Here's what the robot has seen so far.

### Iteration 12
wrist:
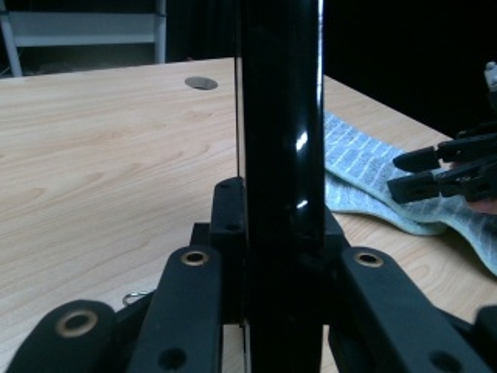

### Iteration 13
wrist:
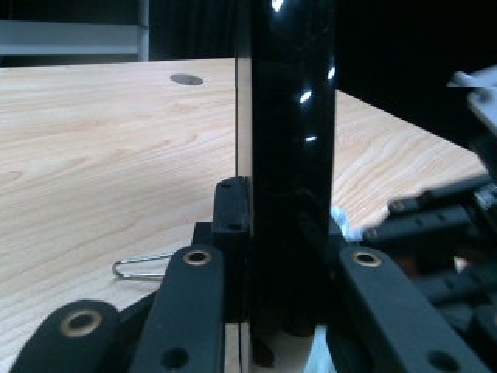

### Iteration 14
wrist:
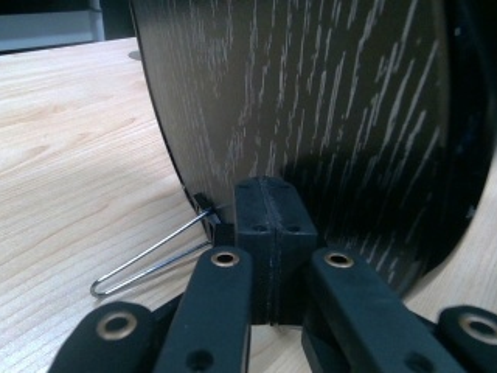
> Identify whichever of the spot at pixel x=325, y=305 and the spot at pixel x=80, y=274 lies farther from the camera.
The spot at pixel x=80, y=274.
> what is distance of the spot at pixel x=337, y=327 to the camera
About 61mm.
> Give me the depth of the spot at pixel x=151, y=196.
About 234mm.
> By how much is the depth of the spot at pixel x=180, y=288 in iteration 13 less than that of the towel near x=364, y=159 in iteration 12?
293mm.
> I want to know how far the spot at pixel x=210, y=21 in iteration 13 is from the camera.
About 2041mm.
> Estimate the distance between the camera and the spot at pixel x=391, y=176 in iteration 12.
About 348mm.
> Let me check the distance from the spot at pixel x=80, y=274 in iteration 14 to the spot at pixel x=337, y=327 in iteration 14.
About 158mm.
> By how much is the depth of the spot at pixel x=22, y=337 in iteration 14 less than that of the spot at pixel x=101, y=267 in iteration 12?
77mm.
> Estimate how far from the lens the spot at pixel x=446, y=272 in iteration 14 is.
About 217mm.
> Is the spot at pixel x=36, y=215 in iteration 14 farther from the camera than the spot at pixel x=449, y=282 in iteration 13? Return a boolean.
True
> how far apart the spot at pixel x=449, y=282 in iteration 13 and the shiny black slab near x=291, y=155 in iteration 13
About 123mm.
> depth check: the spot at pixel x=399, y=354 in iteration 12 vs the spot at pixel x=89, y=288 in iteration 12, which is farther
The spot at pixel x=89, y=288 in iteration 12.
